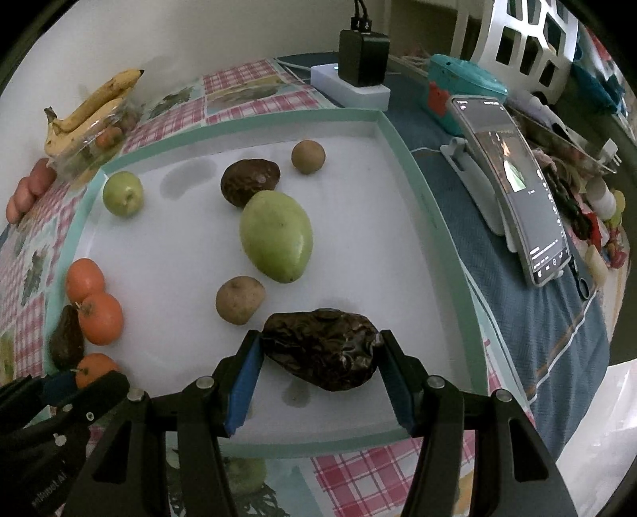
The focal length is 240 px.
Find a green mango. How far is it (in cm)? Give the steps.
Position in the image: (275, 228)
Edges: (258, 269), (293, 199)
Size in pixels = sqrt((293 - 258)^2 + (269 - 199)^2) = 78 px
True size ≈ 4.1 cm
Depth = focal length * true size / size in pixels = 240 * 4.1 / 78 = 12.6 cm
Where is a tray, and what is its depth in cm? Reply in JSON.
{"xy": [385, 261], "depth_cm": 14.4}
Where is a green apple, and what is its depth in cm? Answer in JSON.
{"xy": [122, 194], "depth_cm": 14.1}
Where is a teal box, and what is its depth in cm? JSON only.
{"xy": [448, 85], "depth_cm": 17.3}
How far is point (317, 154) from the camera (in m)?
0.163
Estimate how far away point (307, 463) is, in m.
0.099
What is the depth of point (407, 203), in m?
0.159
